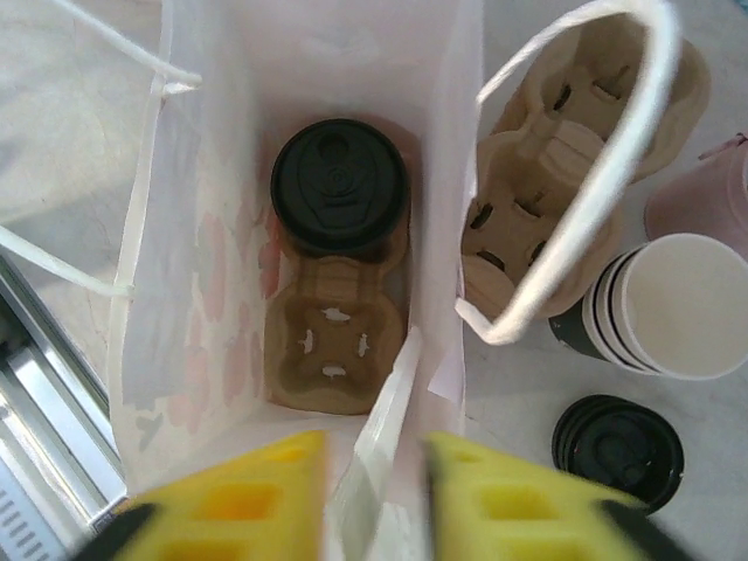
**Question:** Is the paper bag near (200, 269) found on the right side of the jaws from the camera's view? True or false?
**Answer:** false

**Question:** what's the forward distance to the paper bag near (200, 269) from the fingertips along the gripper's axis
In centimetres, please. Use a full sentence.
**Answer:** Projected onto the approach axis, the distance from the fingertips to the paper bag near (200, 269) comes to 12.5 centimetres.

